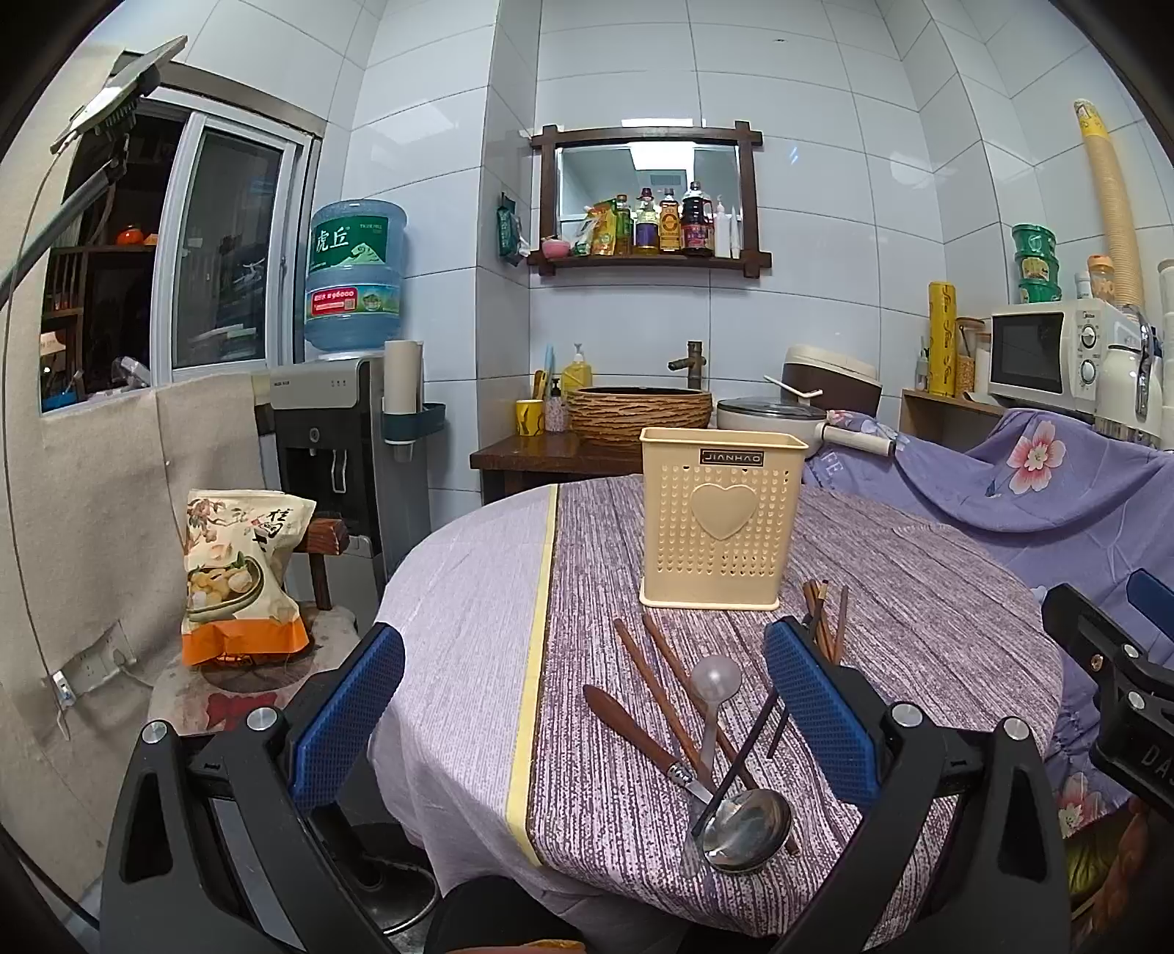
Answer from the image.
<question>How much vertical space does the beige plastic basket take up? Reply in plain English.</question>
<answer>As it sits, the beige plastic basket is 6.0 in tall.</answer>
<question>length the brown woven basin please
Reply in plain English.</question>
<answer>In real life, the brown woven basin is about 13.9 in long.</answer>
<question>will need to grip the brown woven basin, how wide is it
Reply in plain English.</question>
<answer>The physical width of the brown woven basin comes out to 4.2 in.</answer>
